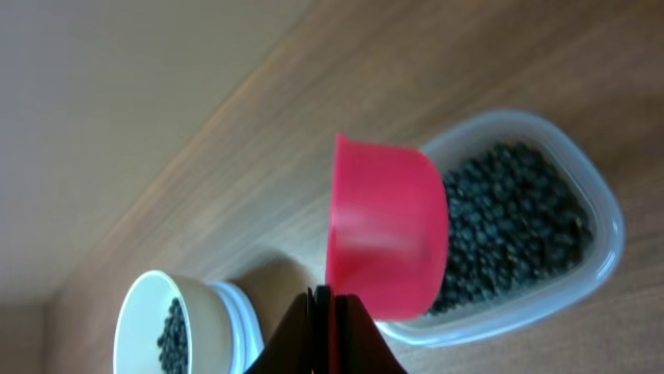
Looking through the camera, the surface at (245, 223) is about 17.6 inches away.
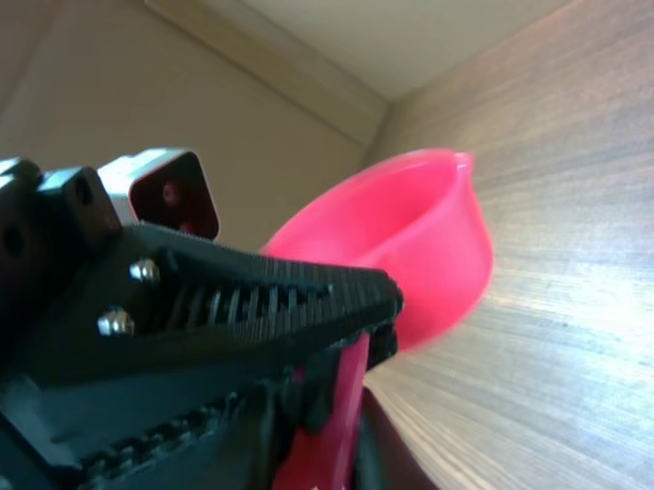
Looking through the camera, the surface at (271, 422) is about 3.0 inches away.
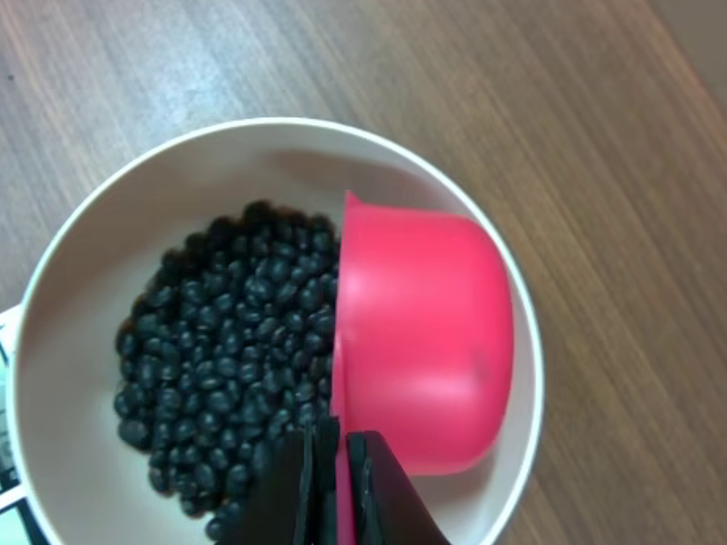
Looking through the camera, the surface at (607, 28) is about 13.2 inches away.
